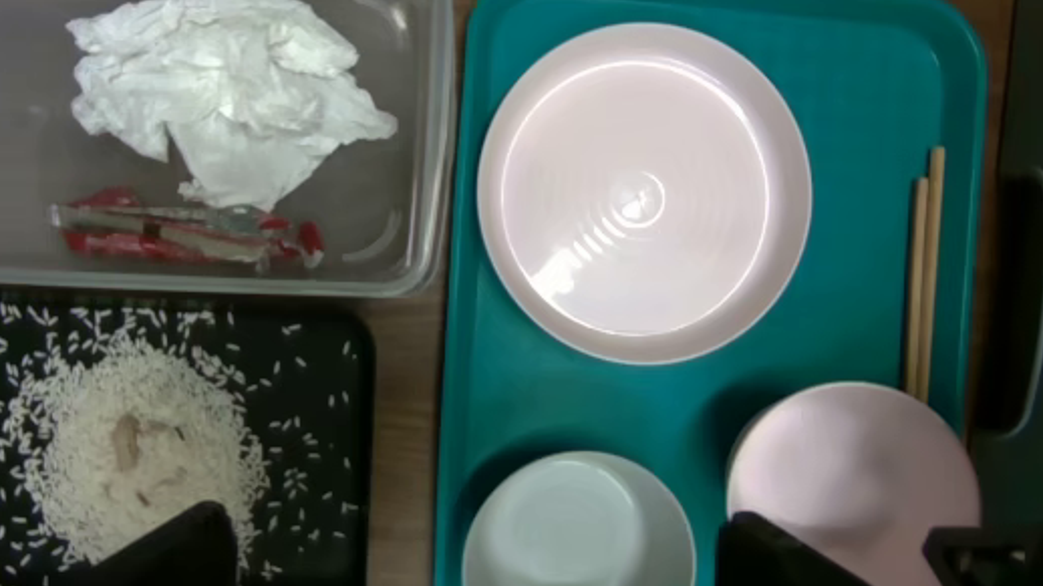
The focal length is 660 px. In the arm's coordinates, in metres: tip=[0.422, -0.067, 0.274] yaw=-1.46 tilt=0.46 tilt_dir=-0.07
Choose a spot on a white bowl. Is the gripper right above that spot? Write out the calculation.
White bowl: at (578, 548)
Where the gripper would land: (432, 367)
Gap right in the picture ≈ 0.084 m
Gap up in the picture ≈ -0.104 m
Picture right, in the arm's axes = (cos(yaw), sin(yaw)) = (cos(-1.46), sin(-1.46)) = (0.111, -0.994)
Picture up, in the arm's axes = (-sin(yaw), cos(yaw)) = (0.994, 0.111)
Move = gap right * picture right + gap up * picture up = 0.084 * (0.111, -0.994) + (-0.104) * (0.994, 0.111) = (-0.094, -0.095) m
Goal = tip + move = (0.422, -0.067) + (-0.094, -0.095) = (0.328, -0.162) m
Distance to move = sqrt((-0.094)^2 + (-0.095)^2) = 0.134 m
Lined up (within 0.02 m)? 0.134 >= 0.02, so no
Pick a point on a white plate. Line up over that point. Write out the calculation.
White plate: at (645, 186)
Where the gripper would land: (432, 367)
Gap right in the picture ≈ 0.120 m
Gap up in the picture ≈ 0.104 m
Picture right, in the arm's axes = (cos(yaw), sin(yaw)) = (cos(-1.46), sin(-1.46)) = (0.111, -0.994)
Picture up, in the arm's axes = (-sin(yaw), cos(yaw)) = (0.994, 0.111)
Move = gap right * picture right + gap up * picture up = 0.120 * (0.111, -0.994) + 0.104 * (0.994, 0.111) = (0.117, -0.108) m
Goal = tip + move = (0.422, -0.067) + (0.117, -0.108) = (0.539, -0.175) m
Distance to move = sqrt(0.117^2 + (-0.108)^2) = 0.159 m
Lined up to begin with (within 0.02 m)? 0.159 >= 0.02, so no
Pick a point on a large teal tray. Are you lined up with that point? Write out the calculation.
Large teal tray: at (868, 55)
Where the gripper would land: (432, 367)
Gap right in the picture ≈ 0.257 m
Gap up in the picture ≈ 0.187 m
Picture right, in the arm's axes = (cos(yaw), sin(yaw)) = (cos(-1.46), sin(-1.46)) = (0.111, -0.994)
Picture up, in the arm's axes = (-sin(yaw), cos(yaw)) = (0.994, 0.111)
Move = gap right * picture right + gap up * picture up = 0.257 * (0.111, -0.994) + 0.187 * (0.994, 0.111) = (0.214, -0.235) m
Goal = tip + move = (0.422, -0.067) + (0.214, -0.235) = (0.636, -0.302) m
Distance to move = sqrt(0.214^2 + (-0.235)^2) = 0.318 m
Lined up (within 0.02 m)? 0.318 >= 0.02, so no
